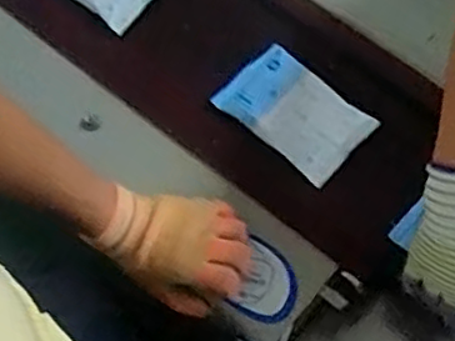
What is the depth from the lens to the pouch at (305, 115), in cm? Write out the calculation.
Edge pixels: (240, 70), (349, 156)
True size across the view ≈ 13.1 cm
Apparent size = √((349 - 240)² + (156 - 70)²) = 139 px
Focal length ≈ 730 px
Depth = focal length · true size / apparent size = 730 · 13.1 / 139 = 68.8 cm
